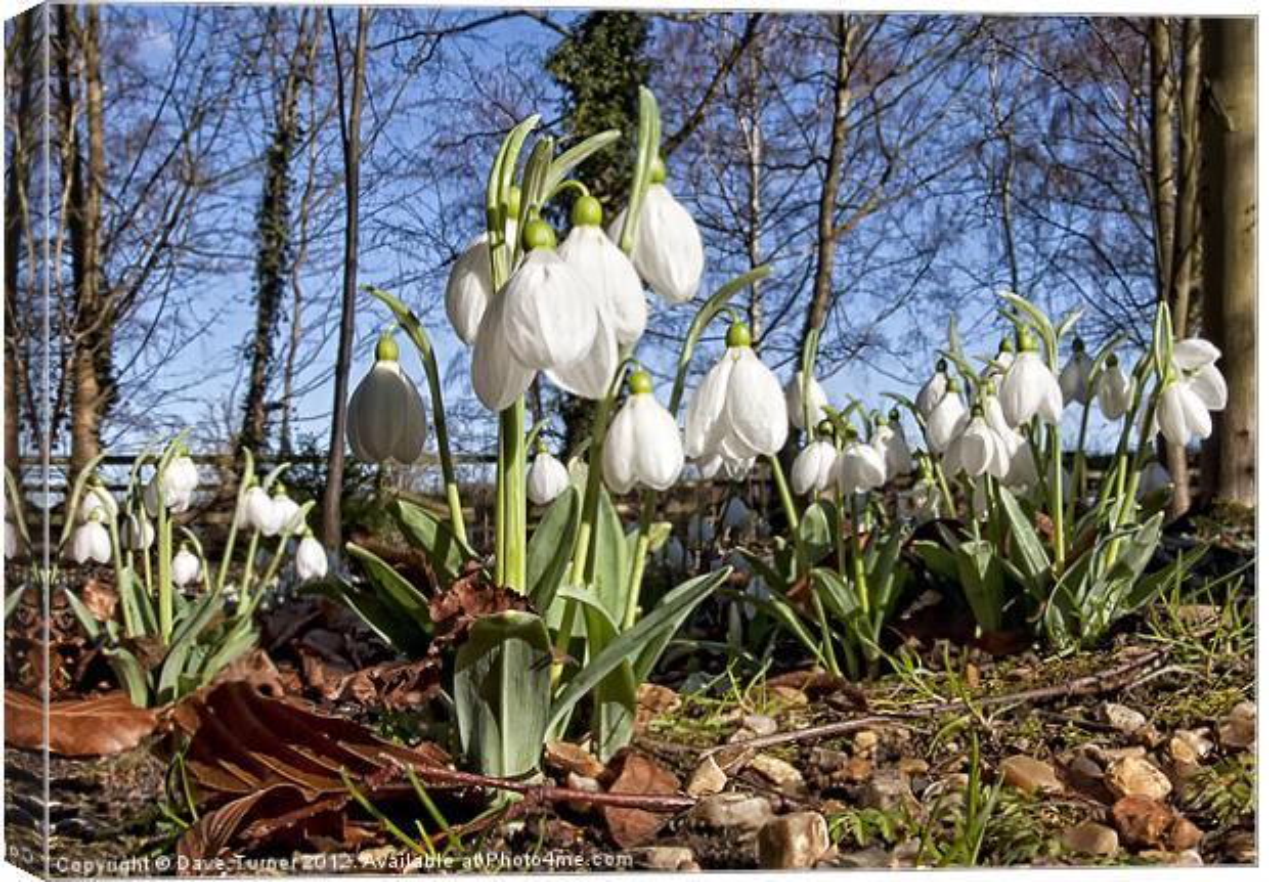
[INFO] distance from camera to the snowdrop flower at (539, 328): 38 cm.
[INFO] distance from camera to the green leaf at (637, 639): 42 cm.
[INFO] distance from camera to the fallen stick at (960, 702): 51 cm.
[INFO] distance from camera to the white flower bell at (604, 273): 40 cm.
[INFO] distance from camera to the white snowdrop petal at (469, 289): 42 cm.
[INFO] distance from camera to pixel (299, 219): 54 cm.
